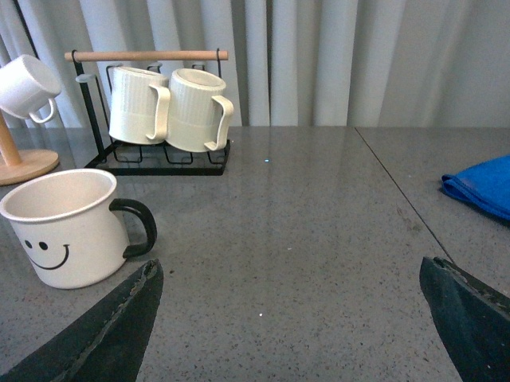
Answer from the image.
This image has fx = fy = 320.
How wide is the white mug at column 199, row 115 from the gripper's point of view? 8.9 cm
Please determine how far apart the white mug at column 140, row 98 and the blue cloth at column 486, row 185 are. 48.4 cm
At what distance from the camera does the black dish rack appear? 57.5 cm
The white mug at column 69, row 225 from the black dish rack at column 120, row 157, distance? 33.6 cm
